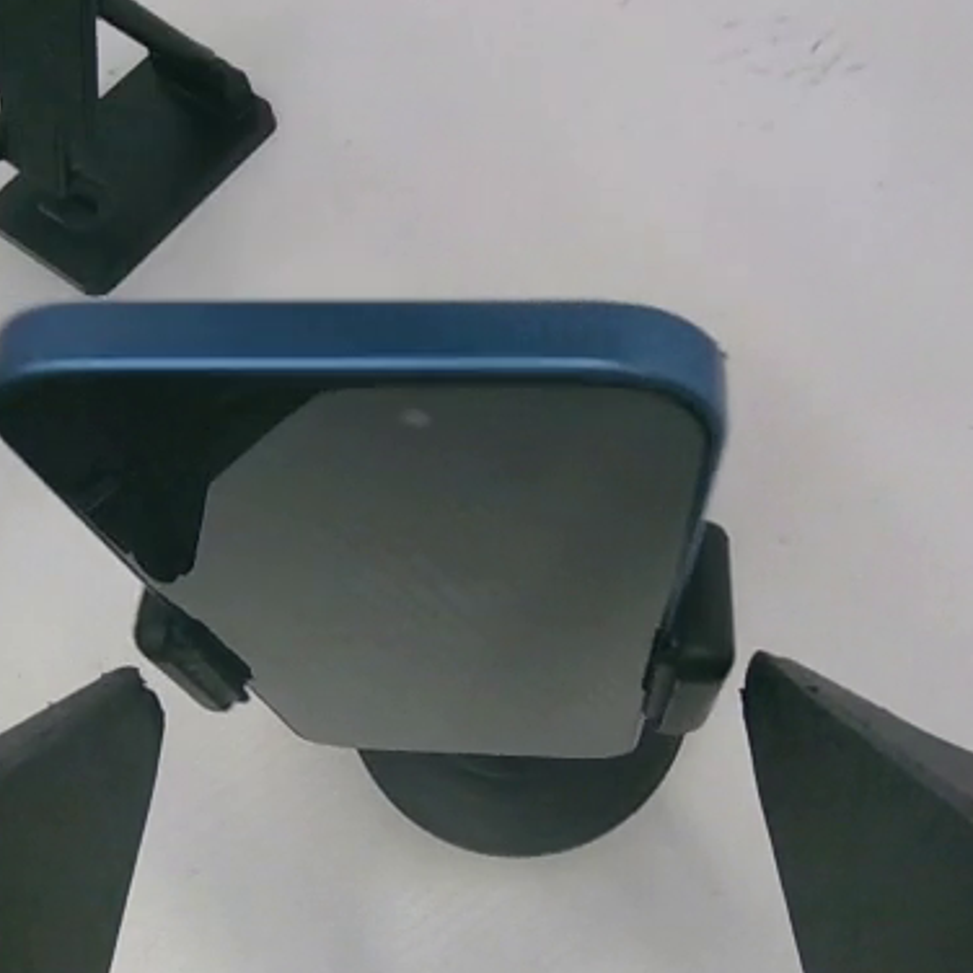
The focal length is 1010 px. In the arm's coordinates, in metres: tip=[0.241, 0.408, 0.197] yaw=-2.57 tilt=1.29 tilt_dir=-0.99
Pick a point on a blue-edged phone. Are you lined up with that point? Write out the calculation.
Blue-edged phone: pixel (425, 508)
Where the gripper would land if lowered straight down: (494, 852)
Error right in the image ~ 0.001 m
Error up in the image ~ 0.007 m
Image right, in the arm's axes = (cos(yaw), sin(yaw)) = (cos(-2.57), sin(-2.57)) = (-0.841, -0.541)
Image up, in the arm's axes = (-sin(yaw), cos(yaw)) = (0.541, -0.841)
Move = error right * image right + error up * image up = 0.001 * (-0.841, -0.541) + 0.007 * (0.541, -0.841) = (0.003, -0.006) m
New position = tip + move = (0.241, 0.408) + (0.003, -0.006) = (0.244, 0.402) m
Length of the move = sqrt(0.003**2 + (-0.006)**2) = 0.007 m
Lined up (within 0.02 m)? 0.007 < 0.02, so yes
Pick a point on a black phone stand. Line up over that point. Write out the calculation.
Black phone stand: pixel (122, 164)
Where the gripper would land if lowered straight down: (494, 852)
Error right in the image ~ -0.149 m
Error up in the image ~ 0.277 m
Image right, in the arm's axes = (cos(yaw), sin(yaw)) = (cos(-2.57), sin(-2.57)) = (-0.841, -0.541)
Image up, in the arm's axes = (-sin(yaw), cos(yaw)) = (0.541, -0.841)
Move = error right * image right + error up * image up = -0.149 * (-0.841, -0.541) + 0.277 * (0.541, -0.841) = (0.275, -0.152) m
New position = tip + move = (0.241, 0.408) + (0.275, -0.152) = (0.516, 0.256) m
Length of the move = sqrt(0.275**2 + (-0.152)**2) = 0.314 m
Lined up before moving (within 0.02 m)? 0.314 >= 0.02, so no
